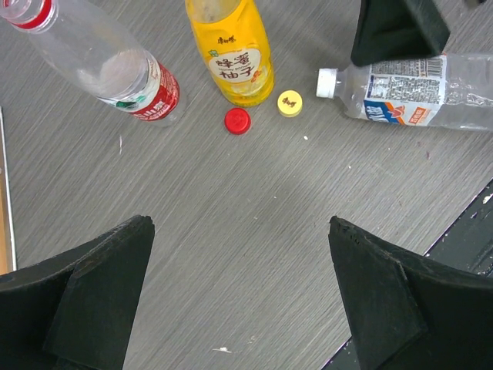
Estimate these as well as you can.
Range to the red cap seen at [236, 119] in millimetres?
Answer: 363
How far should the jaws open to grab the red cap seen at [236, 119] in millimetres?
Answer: 32
